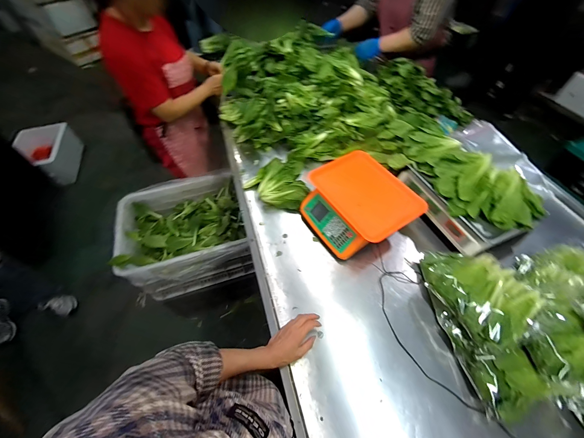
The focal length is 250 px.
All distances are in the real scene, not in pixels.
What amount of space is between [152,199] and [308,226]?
74.0cm

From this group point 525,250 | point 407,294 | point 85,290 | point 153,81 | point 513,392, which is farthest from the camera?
point 85,290

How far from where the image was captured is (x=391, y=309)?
2.119 ft

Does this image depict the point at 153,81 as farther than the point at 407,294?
Yes

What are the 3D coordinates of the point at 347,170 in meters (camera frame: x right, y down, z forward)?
(0.170, -0.150, 0.762)

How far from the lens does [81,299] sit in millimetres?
1246

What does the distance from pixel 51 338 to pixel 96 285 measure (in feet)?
0.899

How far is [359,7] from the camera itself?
4.347 feet

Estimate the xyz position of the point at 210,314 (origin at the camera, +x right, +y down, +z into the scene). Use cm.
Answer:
(-43.8, 51.4, 133.1)

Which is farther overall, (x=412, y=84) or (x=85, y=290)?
(x=85, y=290)

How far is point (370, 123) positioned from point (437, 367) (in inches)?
31.43

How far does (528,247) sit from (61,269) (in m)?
2.164

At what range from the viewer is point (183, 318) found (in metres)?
1.288

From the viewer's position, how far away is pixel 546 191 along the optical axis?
851 millimetres

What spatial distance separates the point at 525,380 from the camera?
1.640 feet

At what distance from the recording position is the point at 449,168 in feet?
2.363

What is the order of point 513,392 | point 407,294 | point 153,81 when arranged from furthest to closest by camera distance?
point 153,81, point 407,294, point 513,392

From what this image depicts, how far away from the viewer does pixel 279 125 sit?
98.0cm

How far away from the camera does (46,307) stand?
1.141 m

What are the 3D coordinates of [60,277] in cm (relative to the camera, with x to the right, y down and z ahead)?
(-129.7, 32.8, 138.2)

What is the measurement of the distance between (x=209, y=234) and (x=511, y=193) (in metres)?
1.013

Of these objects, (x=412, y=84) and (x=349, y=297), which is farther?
(x=412, y=84)

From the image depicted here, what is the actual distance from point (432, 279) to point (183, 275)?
2.700 feet
